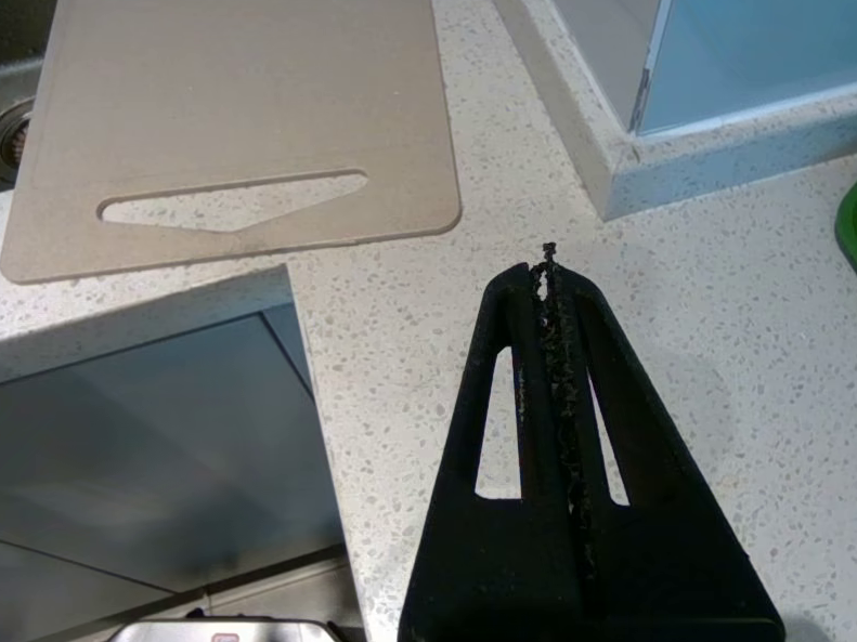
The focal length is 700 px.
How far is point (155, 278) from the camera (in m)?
0.353
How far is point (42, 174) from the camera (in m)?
0.381
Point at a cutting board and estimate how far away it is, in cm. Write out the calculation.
Location: (242, 70)
Edges: (35, 104), (437, 55)
Apparent span = √((437 − 35)² + (104 − 55)²) = 405 px
Real span ≈ 23.7 cm
Depth = focal length × real span / apparent span = 700 × 23.7 / 405 = 41.0 cm
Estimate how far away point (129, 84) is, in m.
0.407
